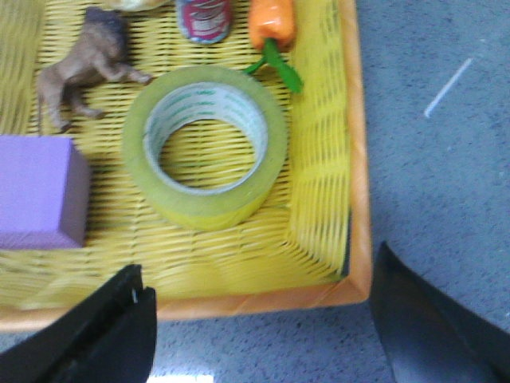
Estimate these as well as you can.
Using camera axes x right, y down, z forward, what displacement in millimetres would take the gripper's fingertips to the tape?
(-52, -94, 168)
